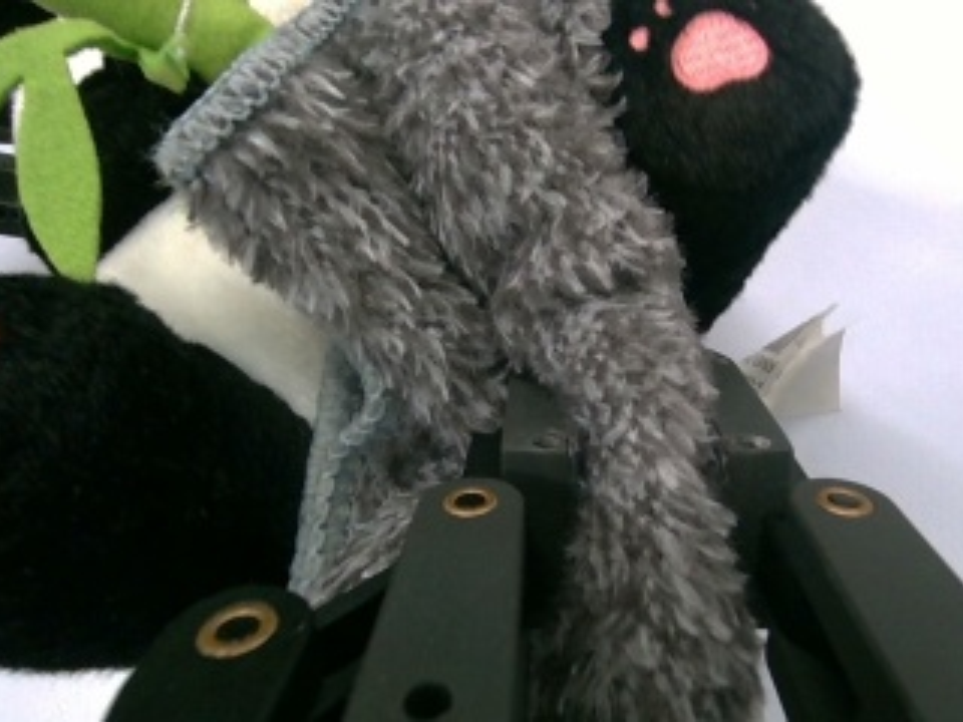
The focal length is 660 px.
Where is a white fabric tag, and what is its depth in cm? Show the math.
Pixel: (801, 362)
Edge pixels: (786, 335), (833, 411)
Apparent size = sqrt((833 - 786)**2 + (411 - 335)**2) = 89 px
Physical size ~ 2.3 cm
Distance from the camera = focal length * physical size / apparent size = 660 * 2.3 / 89 = 17.1 cm
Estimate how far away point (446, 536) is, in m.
0.066
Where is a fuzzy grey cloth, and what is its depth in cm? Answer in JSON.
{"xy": [531, 272], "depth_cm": 9.0}
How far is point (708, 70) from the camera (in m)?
0.108
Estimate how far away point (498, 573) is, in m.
0.061
